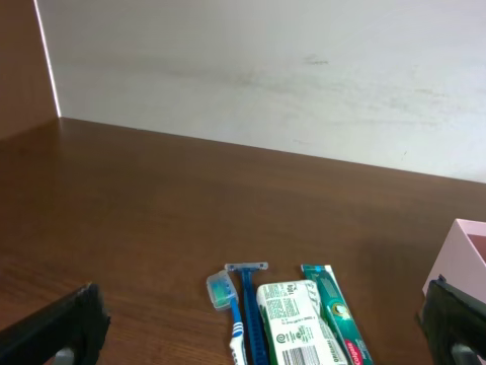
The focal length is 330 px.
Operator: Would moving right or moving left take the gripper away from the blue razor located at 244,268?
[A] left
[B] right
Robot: B
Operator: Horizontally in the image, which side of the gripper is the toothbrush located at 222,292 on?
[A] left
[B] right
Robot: A
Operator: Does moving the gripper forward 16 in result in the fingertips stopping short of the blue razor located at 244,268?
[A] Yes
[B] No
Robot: B
